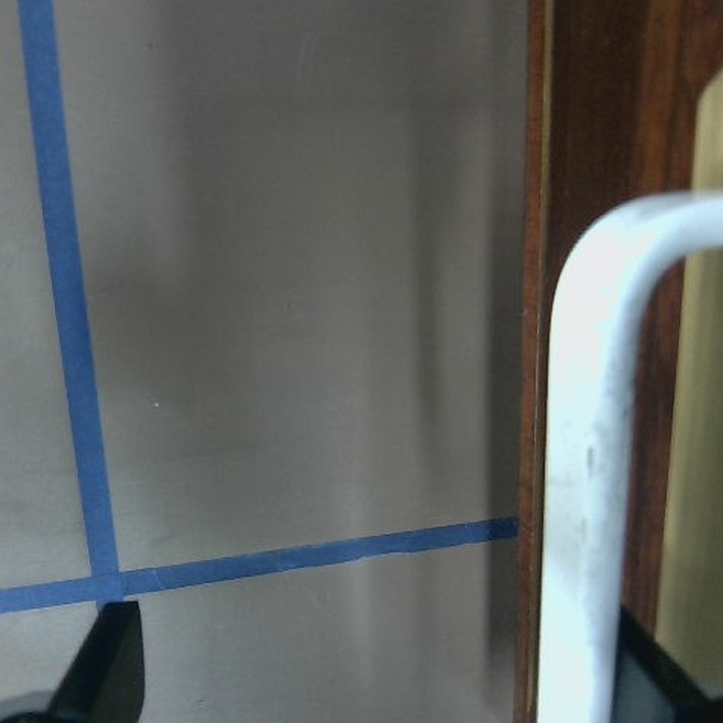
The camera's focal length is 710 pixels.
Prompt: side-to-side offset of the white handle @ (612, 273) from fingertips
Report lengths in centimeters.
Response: Roughly 4.5 centimeters to the right.

